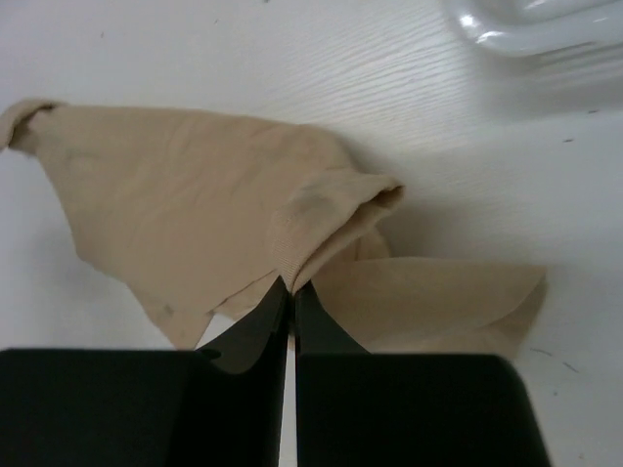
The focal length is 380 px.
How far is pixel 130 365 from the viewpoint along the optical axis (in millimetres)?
32

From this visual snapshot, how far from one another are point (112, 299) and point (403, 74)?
1.453ft

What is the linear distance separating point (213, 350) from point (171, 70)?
384 mm

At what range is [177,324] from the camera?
45.6 centimetres

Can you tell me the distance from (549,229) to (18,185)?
64.7cm

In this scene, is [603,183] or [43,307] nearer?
[603,183]

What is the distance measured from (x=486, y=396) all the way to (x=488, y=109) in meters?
0.29

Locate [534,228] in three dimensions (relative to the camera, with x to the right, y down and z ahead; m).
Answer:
(0.166, -0.004, 0.283)

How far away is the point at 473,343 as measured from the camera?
30.4 cm

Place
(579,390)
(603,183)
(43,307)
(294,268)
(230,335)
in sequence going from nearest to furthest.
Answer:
(230,335) → (294,268) → (603,183) → (579,390) → (43,307)

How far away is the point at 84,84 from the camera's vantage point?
443 mm

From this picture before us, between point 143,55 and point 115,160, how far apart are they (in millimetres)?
123

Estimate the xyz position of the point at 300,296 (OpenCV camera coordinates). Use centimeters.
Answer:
(-0.3, 2.0, 11.9)

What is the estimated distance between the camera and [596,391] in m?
0.29

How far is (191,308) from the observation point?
437mm

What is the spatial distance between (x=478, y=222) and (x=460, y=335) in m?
0.09

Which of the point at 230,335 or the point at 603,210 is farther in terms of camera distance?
the point at 603,210

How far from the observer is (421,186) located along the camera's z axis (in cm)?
31.0

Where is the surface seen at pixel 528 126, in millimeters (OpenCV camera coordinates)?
(154, -76, 271)

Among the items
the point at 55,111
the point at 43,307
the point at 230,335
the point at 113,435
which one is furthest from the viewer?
the point at 43,307

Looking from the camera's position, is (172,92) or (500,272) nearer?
(500,272)

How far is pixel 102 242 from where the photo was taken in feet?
1.59

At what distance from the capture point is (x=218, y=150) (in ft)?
1.26
